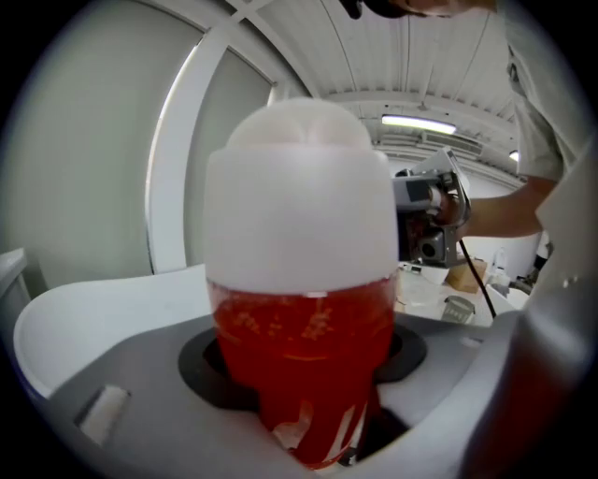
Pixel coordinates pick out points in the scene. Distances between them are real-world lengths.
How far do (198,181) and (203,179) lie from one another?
1.93 inches

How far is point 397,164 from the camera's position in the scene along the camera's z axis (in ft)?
8.307

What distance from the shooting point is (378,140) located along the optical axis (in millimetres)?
2531

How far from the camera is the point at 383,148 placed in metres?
2.461

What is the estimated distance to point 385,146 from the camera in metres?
2.416

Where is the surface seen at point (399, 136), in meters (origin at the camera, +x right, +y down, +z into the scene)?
(1.991, -2.062, 2.132)

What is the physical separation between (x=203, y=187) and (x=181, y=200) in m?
0.239

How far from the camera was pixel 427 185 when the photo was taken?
0.313 ft

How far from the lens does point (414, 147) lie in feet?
6.529

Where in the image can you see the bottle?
[300,318]

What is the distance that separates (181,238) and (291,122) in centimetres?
105.0

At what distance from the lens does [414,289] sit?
66.91 inches

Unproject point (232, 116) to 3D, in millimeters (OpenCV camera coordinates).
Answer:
(-611, -1084, 951)

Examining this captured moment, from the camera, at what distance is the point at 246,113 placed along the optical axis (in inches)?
41.50
